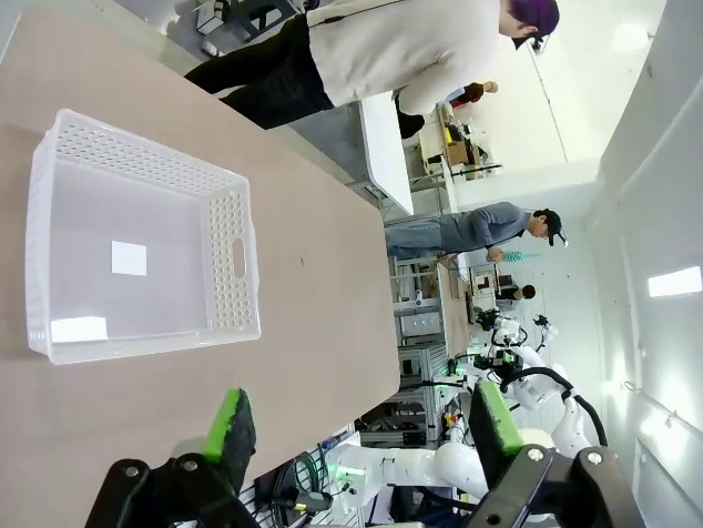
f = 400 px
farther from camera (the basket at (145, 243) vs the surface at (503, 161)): the surface at (503, 161)
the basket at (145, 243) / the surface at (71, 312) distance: 5 in
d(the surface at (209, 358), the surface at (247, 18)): 68 in
